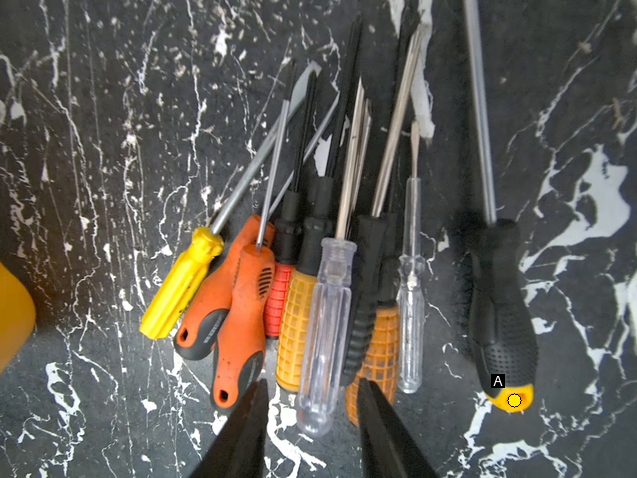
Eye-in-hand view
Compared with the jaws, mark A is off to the right.
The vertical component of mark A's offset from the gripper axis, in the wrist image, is 3.1 centimetres down.
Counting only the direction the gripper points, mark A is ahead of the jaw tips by 2.1 centimetres.
